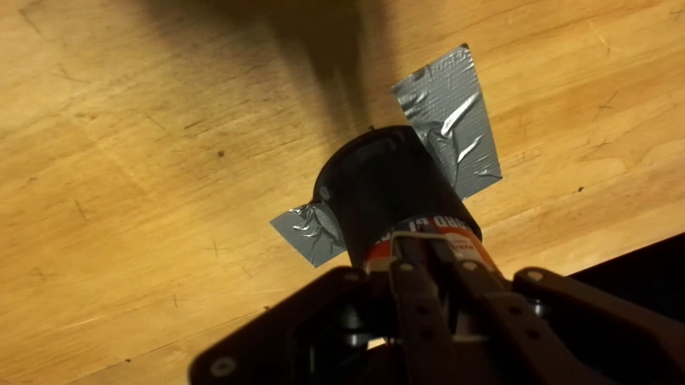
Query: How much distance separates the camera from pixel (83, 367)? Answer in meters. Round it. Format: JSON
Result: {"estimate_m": 0.34}
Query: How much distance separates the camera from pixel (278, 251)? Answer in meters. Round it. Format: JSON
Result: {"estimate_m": 0.30}
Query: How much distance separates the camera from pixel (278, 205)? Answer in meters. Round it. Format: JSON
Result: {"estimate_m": 0.27}
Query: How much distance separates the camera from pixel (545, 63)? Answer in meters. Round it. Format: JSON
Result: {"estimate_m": 0.24}
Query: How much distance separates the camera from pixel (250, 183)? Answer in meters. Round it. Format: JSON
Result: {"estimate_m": 0.25}
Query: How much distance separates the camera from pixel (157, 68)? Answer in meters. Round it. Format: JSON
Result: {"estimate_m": 0.19}
